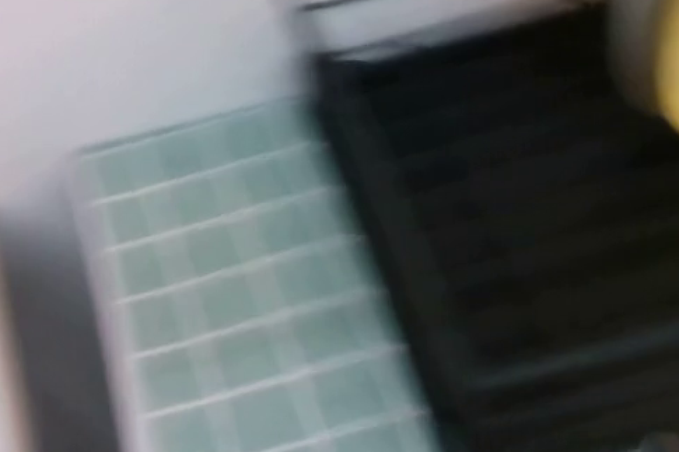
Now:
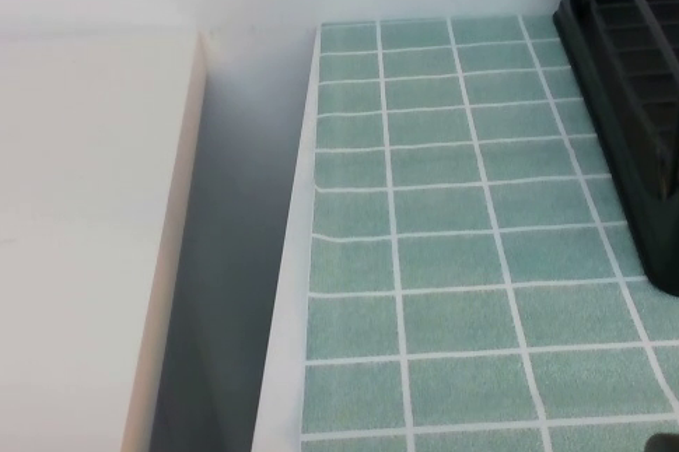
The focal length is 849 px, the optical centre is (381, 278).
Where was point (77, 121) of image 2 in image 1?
out of view
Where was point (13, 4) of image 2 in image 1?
out of view
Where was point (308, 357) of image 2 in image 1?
out of view
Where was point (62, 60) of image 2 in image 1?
out of view
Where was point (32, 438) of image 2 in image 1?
out of view
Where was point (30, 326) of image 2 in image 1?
out of view
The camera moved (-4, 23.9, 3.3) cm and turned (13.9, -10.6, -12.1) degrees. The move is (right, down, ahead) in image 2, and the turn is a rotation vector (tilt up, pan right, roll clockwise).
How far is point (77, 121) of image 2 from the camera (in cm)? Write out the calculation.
Same point in image 1: out of view, so can't triangulate
Estimated depth: about 46.7 cm
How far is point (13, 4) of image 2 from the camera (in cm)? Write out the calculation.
Same point in image 1: out of view, so can't triangulate
Estimated depth: about 52.6 cm
